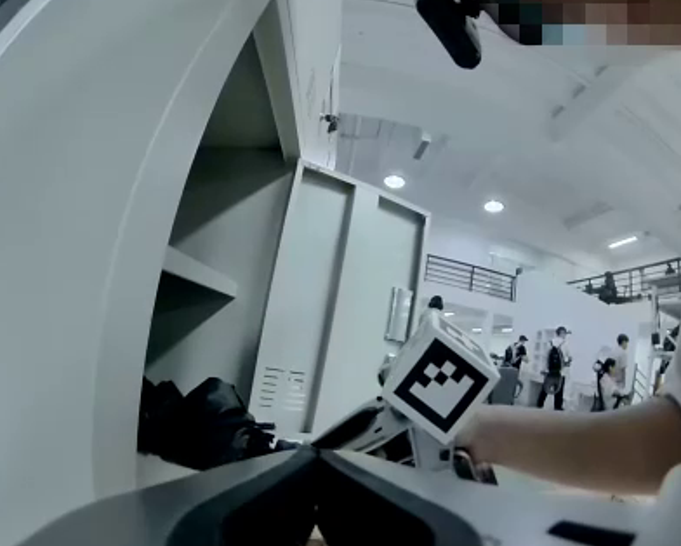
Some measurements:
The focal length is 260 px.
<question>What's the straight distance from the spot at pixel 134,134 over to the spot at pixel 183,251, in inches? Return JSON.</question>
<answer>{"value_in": 13.1}</answer>
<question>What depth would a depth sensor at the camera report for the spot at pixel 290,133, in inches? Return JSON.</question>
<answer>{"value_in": 13.4}</answer>
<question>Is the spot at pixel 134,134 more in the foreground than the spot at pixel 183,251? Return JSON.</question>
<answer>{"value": true}</answer>
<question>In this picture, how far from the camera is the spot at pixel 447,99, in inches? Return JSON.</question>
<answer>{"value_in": 69.5}</answer>
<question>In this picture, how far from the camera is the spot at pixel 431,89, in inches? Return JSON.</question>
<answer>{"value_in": 68.9}</answer>
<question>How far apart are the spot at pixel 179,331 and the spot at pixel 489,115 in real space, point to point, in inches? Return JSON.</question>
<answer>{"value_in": 92.3}</answer>
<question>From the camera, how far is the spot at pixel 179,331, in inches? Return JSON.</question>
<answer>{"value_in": 13.7}</answer>
